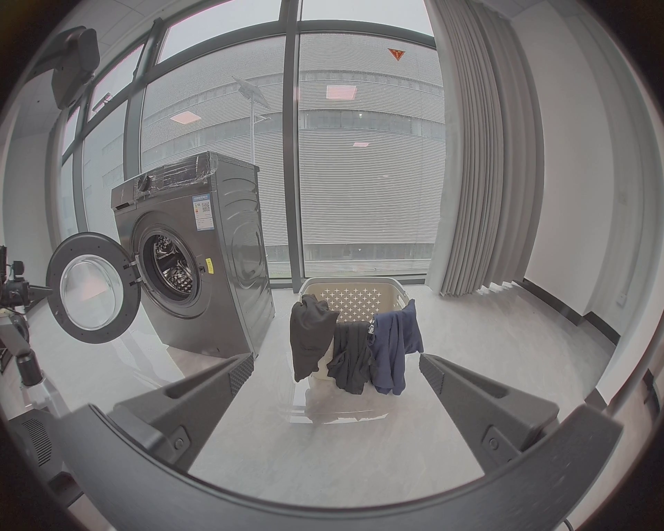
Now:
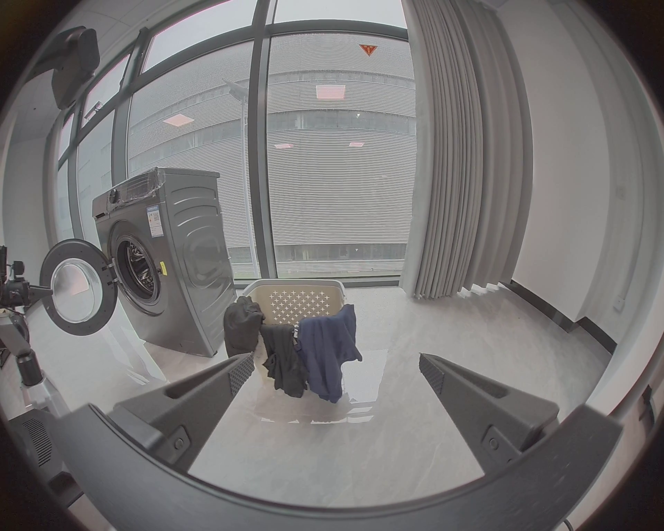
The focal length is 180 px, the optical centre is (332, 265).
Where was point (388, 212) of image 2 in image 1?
[415, 212]
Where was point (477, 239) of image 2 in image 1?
[497, 239]
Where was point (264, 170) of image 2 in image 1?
[296, 168]
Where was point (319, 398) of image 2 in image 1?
[378, 393]
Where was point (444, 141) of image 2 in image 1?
[471, 147]
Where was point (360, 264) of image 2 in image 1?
[387, 263]
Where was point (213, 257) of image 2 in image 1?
[255, 255]
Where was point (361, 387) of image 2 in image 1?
[414, 379]
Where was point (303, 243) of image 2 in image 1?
[332, 242]
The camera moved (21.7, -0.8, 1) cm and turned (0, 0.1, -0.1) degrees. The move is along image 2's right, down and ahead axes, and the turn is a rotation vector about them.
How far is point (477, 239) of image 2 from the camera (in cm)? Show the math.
In image 1: (497, 239)
Lens distortion: too large to triangulate
Depth by eye ≈ 106.0 cm
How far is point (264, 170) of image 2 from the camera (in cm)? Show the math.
In image 1: (296, 168)
Lens distortion: too large to triangulate
Depth by eye ≈ 107.4 cm
